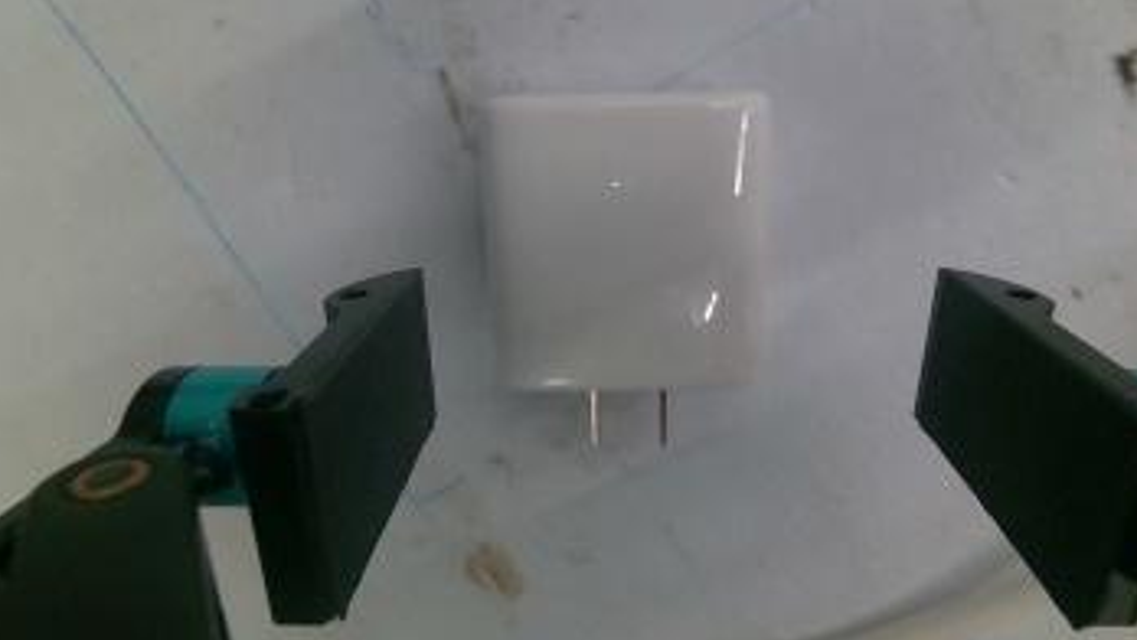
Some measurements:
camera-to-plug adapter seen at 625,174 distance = 109 millimeters.
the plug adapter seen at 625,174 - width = 43 millimeters.
